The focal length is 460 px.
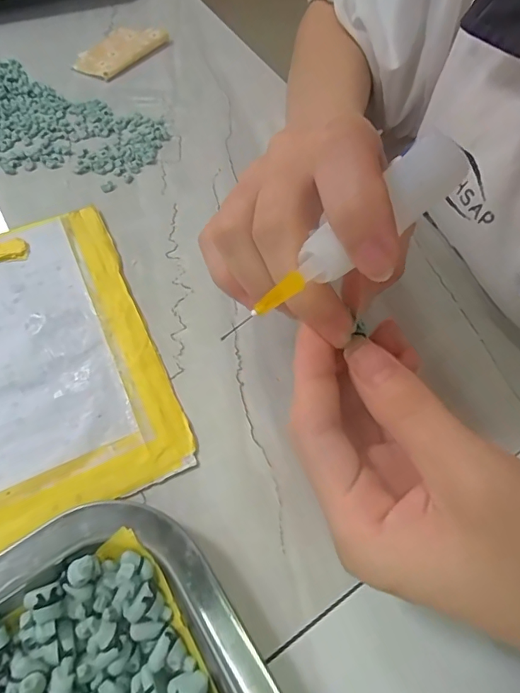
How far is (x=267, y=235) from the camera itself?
5.72 inches

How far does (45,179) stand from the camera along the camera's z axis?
0.26 m

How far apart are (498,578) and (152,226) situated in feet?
0.71

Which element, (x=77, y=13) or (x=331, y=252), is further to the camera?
(x=77, y=13)

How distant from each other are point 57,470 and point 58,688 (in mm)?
70

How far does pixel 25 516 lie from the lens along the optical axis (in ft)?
0.61

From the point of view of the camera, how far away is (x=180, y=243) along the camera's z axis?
10.10 inches

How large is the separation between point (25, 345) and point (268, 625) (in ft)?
0.51

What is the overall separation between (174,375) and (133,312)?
0.04 m

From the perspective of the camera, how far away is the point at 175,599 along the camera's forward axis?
0.18 metres

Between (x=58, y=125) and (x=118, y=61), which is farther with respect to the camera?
(x=118, y=61)

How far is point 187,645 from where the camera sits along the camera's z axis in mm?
173

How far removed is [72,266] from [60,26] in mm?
249

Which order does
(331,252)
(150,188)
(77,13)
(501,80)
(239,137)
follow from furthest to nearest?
(77,13), (239,137), (150,188), (501,80), (331,252)

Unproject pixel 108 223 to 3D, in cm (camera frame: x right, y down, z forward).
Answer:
(-8.8, -7.1, 25.3)

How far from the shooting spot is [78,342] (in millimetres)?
219

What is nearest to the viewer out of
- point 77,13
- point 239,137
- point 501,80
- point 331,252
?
point 331,252

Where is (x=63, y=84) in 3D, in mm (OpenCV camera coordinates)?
(-141, -188, 299)

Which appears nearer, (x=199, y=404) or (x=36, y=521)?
(x=36, y=521)

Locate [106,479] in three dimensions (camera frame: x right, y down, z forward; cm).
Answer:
(-6.4, 5.4, 19.8)

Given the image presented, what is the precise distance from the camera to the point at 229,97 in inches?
12.58

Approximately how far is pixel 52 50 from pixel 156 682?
15.51 inches

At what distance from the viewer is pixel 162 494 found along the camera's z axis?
20.3cm
